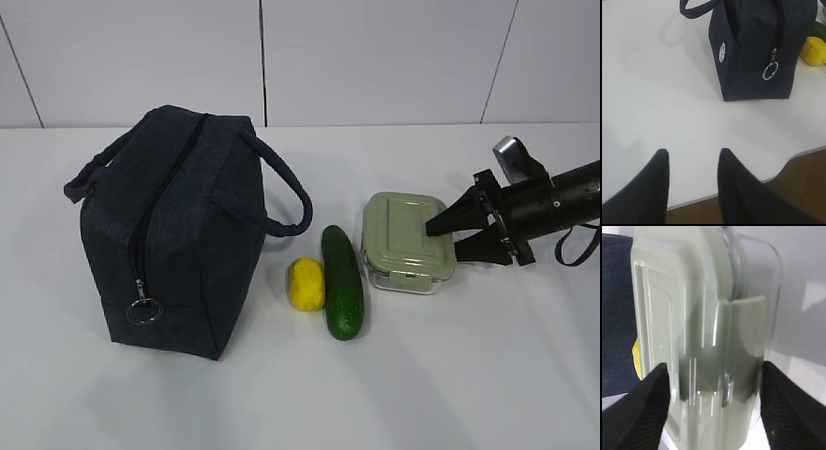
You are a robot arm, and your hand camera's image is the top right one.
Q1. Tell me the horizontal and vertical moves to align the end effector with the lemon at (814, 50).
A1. 0.240 m to the right, 0.011 m up

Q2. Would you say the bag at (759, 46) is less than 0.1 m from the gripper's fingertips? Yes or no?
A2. no

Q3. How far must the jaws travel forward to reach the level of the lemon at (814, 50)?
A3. 0.360 m

